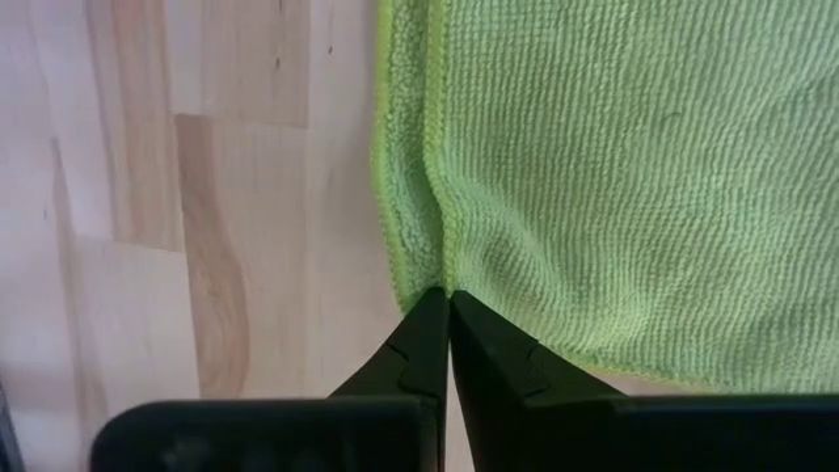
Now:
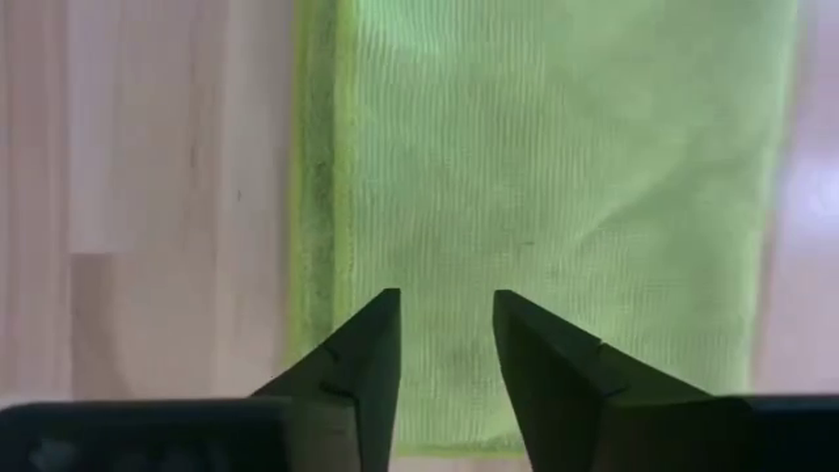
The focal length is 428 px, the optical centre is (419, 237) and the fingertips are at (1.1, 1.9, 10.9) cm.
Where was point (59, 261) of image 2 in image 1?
[165, 121]
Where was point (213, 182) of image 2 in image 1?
[300, 36]
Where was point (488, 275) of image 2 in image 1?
[613, 154]
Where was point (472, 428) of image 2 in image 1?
[574, 330]
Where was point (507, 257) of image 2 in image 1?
[644, 131]
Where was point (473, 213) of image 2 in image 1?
[605, 73]
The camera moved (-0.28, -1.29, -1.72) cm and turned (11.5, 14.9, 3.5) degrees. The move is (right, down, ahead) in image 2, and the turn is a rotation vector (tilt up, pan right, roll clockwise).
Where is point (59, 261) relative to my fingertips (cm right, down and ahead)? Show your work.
In image 1: (165, 121)
Lens distortion: small
Without the rotation = (165, 121) rotated by (-11.5, -14.9, -3.5) degrees = (-10, 217)
Parallax in x = -10 − 59 = -69 px
Pixels from centre = -10 − 419 = -429 px
Depth = (focal length × move right − pixels from centre × move ahead) / parallax = (428 × (-0.28) − (-429) × (-1.72)) / (-69) = (-119.84 − 737.88) / (-69) = -857.72 / (-69) = 12.4 cm
Right of the camera ≈ -10.6 cm
Down from the camera ≈ 0.7 cm
From the fingertips = (right, down, depth) − fingertips = (-10.6, 0.7, 12.4) − (1.1, 1.9, 10.9) = (-11.7, -1.2, 1.5) cm
Between the fingers? no
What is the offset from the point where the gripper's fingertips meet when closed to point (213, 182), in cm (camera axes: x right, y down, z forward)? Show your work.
In image 1: (300, 36)
Lens distortion: small
Without the rotation = (300, 36) rotated by (-11.5, -14.9, -3.5) degrees = (171, 128)
Parallax in y = 128 − 182 = -54 px
Pixels from centre = 128 − 237 = -109 px
Depth = (focal length × move down − pixels from centre × move ahead) / parallax = (428 × (-1.29) − (-109) × (-1.72)) / (-54) = (-552.12 − 187.48) / (-54) = -739.6 / (-54) = 13.7 cm
Right of the camera = (x − centre x) × depth / focal length = (213 − 419) × 13.7 / 428 = -6.6 cm
Down from the camera = (y − centre y) × depth / focal length = (182 − 237) × 13.7 / 428 = -1.8 cm
From the fingertips = (right, down, depth) − fingertips = (-6.6, -1.8, 13.7) − (1.1, 1.9, 10.9) = (-7.7, -3.7, 2.8) cm
Between the fingers? no
